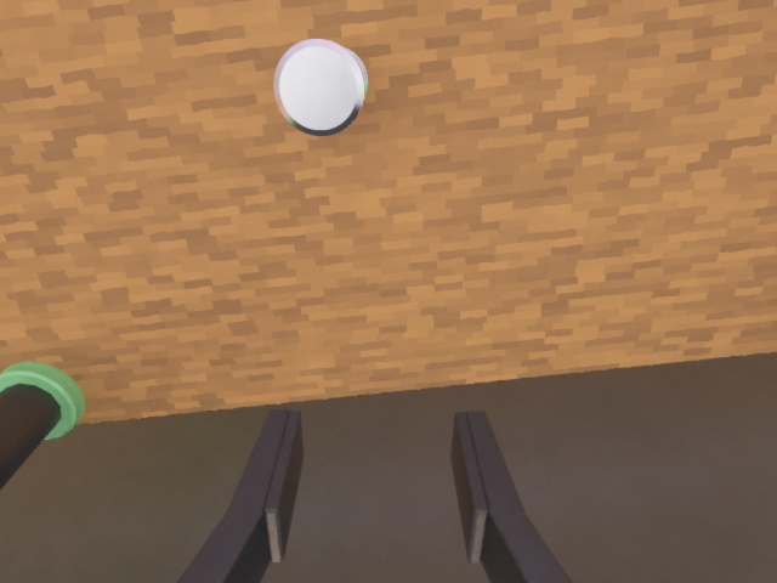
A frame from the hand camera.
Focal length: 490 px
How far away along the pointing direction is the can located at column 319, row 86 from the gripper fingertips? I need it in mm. 224
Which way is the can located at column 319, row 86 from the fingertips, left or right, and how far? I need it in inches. 1.4 to the left
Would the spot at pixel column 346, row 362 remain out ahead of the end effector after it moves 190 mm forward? yes
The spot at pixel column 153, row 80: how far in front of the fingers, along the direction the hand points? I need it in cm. 35.6
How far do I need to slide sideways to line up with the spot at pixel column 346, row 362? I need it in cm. 3.8 to the left
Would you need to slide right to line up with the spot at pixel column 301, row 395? no
